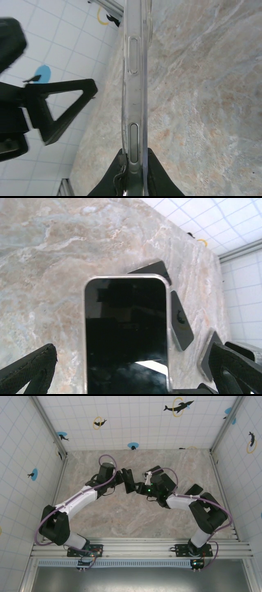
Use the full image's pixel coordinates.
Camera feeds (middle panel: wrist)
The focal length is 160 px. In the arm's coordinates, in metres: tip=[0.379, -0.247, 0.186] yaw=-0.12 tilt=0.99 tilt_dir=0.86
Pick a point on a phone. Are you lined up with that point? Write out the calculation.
Phone: pixel (127, 337)
Spot straight below the gripper: (94, 350)
Error right in the picture ≈ 0.021 m
Error up in the picture ≈ 0.010 m
Picture right, in the arm's axes = (cos(yaw), sin(yaw)) = (cos(-0.12), sin(-0.12)) = (0.993, -0.120)
Picture up, in the arm's axes = (-sin(yaw), cos(yaw)) = (0.120, 0.993)
Move = error right × picture right + error up × picture up = 0.021 × (0.993, -0.120) + 0.010 × (0.120, 0.993) = (0.022, 0.007) m
New position = tip + move = (0.379, -0.247) + (0.022, 0.007) = (0.401, -0.240) m
Length of the move = √(0.022² + 0.007²) = 0.023 m
Lined up (within 0.02 m)? 0.023 ≥ 0.02, so no
